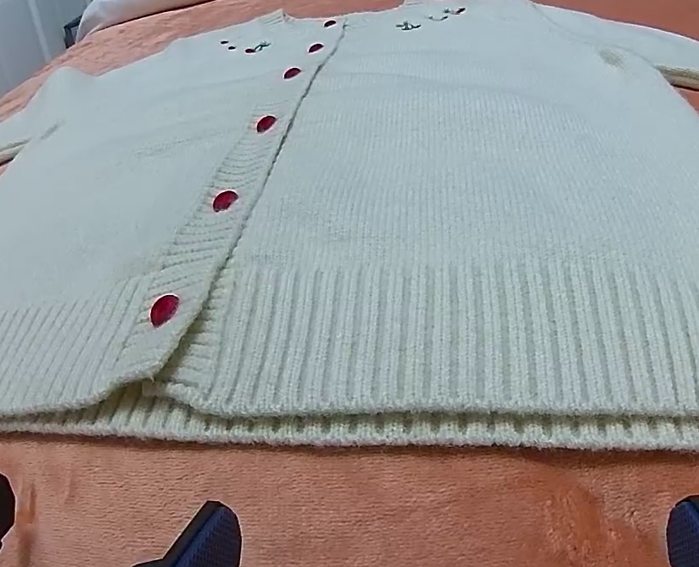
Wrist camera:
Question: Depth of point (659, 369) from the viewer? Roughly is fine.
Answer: 5 inches

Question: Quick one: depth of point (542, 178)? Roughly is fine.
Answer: 9 inches

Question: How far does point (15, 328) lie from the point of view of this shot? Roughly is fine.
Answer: 8 inches

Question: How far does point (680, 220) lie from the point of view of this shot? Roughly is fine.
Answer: 7 inches

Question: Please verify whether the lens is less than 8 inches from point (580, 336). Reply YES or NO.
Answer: YES

